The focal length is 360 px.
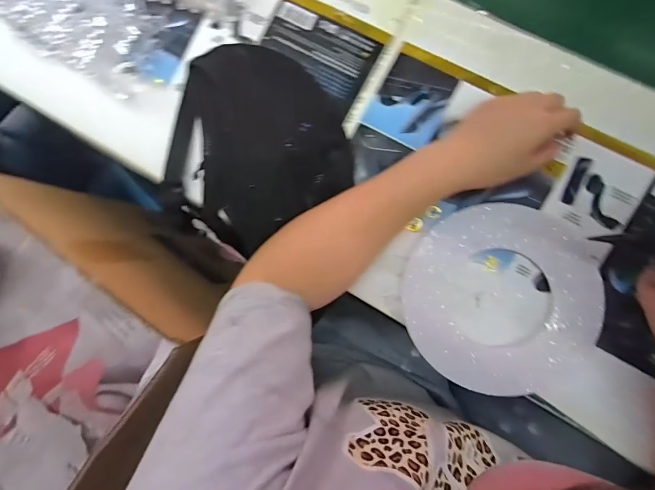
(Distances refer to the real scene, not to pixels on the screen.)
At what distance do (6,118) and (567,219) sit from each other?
0.922 m

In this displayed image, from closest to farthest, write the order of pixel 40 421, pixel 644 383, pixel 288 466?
1. pixel 288 466
2. pixel 644 383
3. pixel 40 421

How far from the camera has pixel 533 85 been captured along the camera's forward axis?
1.382 ft

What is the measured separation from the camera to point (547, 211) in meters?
0.370

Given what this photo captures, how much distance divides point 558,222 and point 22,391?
618 millimetres

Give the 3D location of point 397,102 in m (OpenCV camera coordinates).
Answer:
(0.079, -0.161, 0.402)

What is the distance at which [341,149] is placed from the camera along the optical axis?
40.0cm

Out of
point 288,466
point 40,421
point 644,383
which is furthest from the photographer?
point 40,421

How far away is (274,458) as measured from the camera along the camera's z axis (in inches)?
8.69

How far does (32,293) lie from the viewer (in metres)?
0.413

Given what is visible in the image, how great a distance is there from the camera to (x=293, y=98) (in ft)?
1.264

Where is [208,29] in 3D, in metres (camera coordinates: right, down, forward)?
(-0.144, -0.263, 0.433)

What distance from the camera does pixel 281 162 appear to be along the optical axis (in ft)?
1.261

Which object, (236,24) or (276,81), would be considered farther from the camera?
(236,24)

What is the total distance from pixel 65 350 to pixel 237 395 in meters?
0.293

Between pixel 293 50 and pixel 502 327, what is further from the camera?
pixel 293 50

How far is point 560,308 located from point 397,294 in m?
0.166

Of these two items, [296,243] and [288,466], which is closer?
[288,466]

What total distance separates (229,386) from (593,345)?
0.353m

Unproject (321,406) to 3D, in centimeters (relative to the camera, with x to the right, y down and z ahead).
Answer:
(-0.5, 14.1, 31.1)

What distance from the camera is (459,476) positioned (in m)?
0.307

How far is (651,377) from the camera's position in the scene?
0.349 meters

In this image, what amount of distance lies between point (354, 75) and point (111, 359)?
1.388ft
